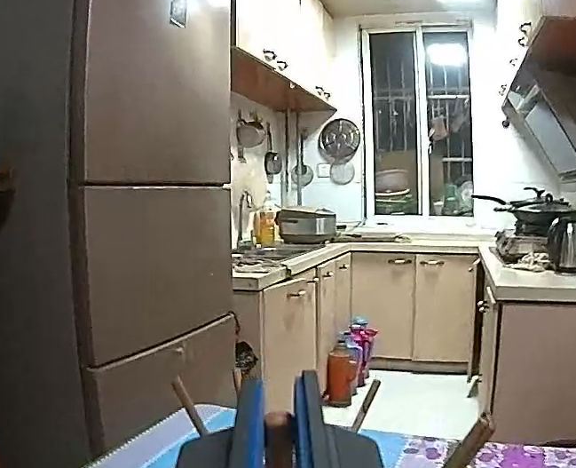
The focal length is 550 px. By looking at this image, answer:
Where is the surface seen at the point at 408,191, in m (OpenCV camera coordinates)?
(0.832, -0.297, 3.698)

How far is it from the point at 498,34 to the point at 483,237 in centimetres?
138.9

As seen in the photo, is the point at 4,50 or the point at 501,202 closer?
the point at 4,50

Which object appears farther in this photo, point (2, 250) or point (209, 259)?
point (209, 259)

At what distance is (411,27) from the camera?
354.9 centimetres

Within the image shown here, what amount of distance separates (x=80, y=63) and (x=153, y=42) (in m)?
0.223

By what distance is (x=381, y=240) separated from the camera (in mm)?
3283

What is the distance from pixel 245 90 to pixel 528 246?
1.701m

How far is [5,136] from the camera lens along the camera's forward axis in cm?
105.3

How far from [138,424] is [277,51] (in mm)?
1911

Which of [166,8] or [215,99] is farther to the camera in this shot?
[215,99]

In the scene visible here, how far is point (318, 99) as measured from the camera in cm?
321.8

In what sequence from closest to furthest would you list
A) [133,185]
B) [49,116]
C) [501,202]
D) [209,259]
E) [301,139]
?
[49,116] → [133,185] → [209,259] → [501,202] → [301,139]

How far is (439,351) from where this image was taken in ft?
10.361

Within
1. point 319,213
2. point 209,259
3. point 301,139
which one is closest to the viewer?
point 209,259

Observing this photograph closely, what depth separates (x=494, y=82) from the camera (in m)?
3.407

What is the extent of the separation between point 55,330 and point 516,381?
55.27 inches

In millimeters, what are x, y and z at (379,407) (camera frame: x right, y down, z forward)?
(475, 891, 2694)

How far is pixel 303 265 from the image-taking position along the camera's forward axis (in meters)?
2.385

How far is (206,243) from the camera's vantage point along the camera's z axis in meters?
1.360

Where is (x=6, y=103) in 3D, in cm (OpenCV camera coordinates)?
(-60.8, -29.0, 104.9)

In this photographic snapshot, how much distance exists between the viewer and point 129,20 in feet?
3.427

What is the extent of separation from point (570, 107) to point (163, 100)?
5.832ft
